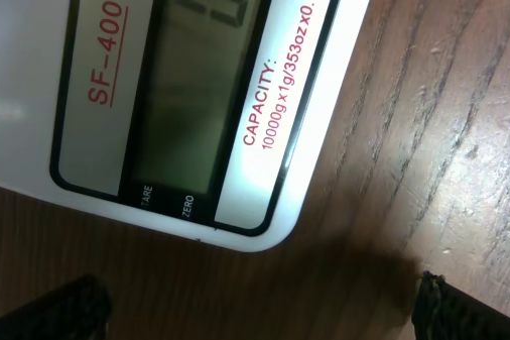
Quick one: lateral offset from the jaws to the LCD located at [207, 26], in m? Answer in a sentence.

The side offset from the fingertips to the LCD works out to 0.012 meters left.

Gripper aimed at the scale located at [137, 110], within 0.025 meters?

No.

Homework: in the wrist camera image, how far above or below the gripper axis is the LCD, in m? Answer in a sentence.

To bring the jaws onto the LCD vertically in the wrist view, the gripper should travel 0.071 meters up.

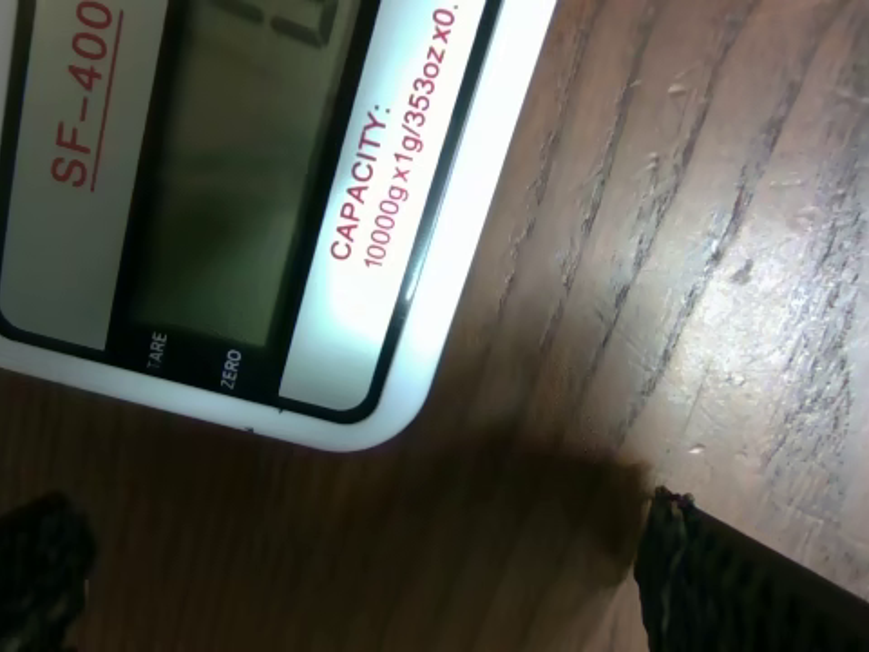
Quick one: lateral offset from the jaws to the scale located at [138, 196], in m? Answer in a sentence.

The side offset from the fingertips to the scale works out to 0.029 meters left.

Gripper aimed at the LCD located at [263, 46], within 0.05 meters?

No.

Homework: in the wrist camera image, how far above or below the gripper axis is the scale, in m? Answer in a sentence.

To bring the jaws onto the scale vertically in the wrist view, the gripper should travel 0.054 meters up.

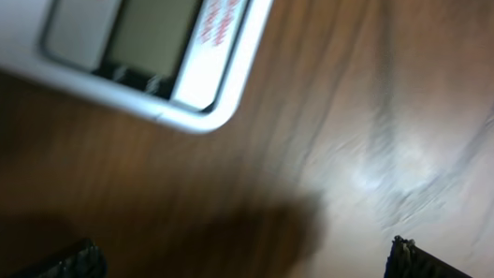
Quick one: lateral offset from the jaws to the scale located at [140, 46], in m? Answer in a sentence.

The side offset from the fingertips to the scale works out to 0.033 meters left.

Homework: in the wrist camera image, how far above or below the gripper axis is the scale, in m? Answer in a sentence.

To bring the jaws onto the scale vertically in the wrist view, the gripper should travel 0.060 meters up.

